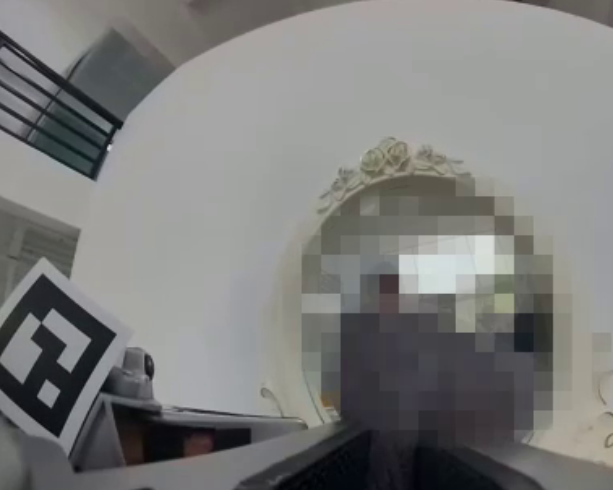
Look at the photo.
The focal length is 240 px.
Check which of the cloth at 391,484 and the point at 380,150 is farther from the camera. point at 380,150
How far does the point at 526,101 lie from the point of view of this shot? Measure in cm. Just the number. 39.3
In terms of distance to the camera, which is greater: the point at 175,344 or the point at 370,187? point at 175,344
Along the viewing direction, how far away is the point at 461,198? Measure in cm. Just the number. 38.7
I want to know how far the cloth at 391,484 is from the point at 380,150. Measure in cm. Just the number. 51.5
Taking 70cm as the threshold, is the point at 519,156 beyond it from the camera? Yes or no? no
